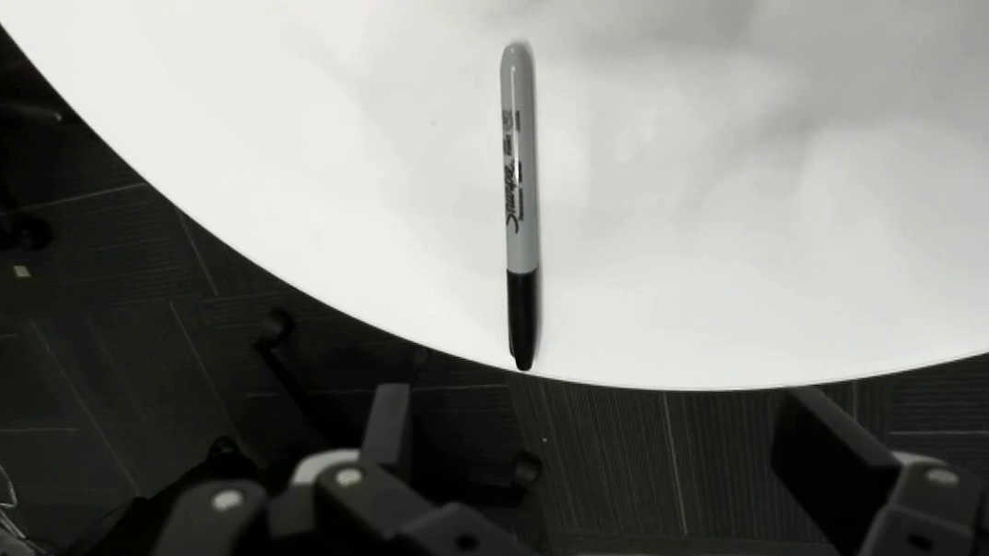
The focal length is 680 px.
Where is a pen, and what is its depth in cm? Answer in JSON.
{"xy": [521, 203], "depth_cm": 26.3}
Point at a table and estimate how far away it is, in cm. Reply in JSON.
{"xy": [836, 240], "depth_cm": 24.2}
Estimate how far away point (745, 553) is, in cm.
129.9
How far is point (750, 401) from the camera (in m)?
1.135
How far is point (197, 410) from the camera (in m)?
1.589
